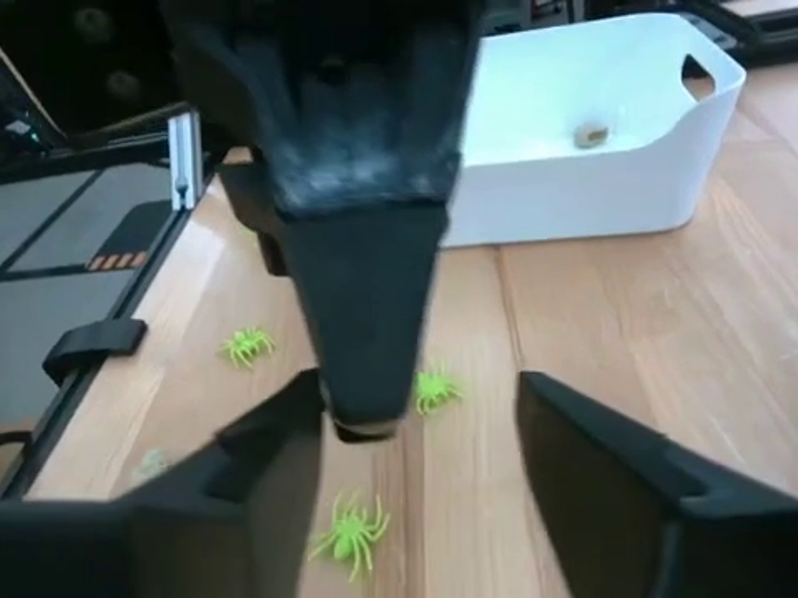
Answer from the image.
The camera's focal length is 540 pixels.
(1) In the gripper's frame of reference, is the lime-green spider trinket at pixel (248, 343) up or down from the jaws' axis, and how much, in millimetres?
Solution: down by 71
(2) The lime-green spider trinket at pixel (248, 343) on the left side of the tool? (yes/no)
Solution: yes
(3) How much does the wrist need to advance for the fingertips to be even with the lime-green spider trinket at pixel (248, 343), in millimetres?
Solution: 173
